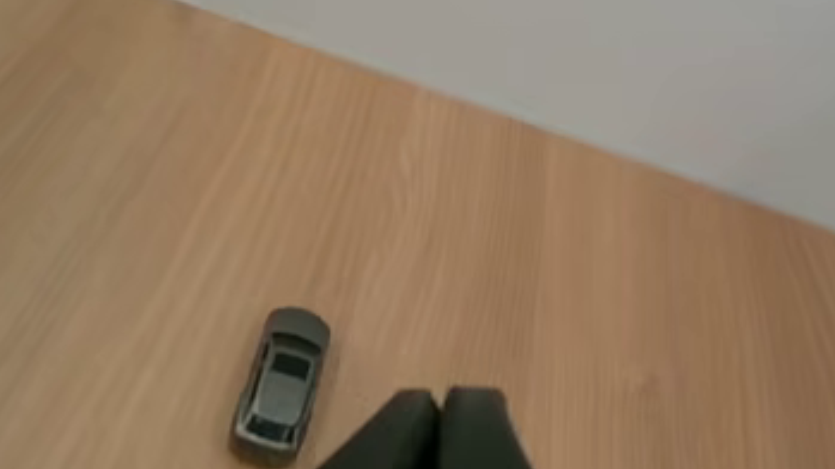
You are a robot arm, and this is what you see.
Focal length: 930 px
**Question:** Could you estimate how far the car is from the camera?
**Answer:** 33.4cm.

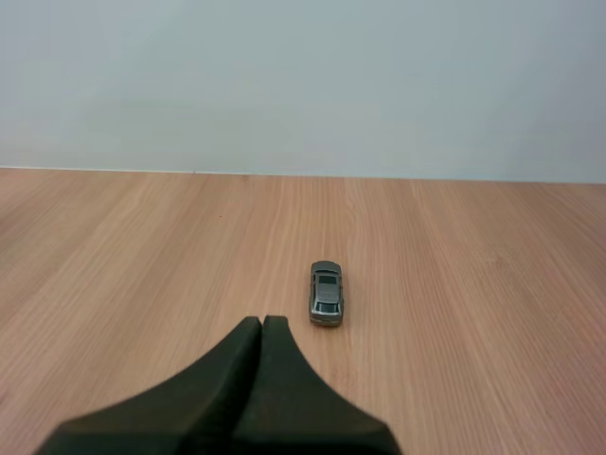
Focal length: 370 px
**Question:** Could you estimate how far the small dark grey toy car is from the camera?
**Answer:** 27.2cm.

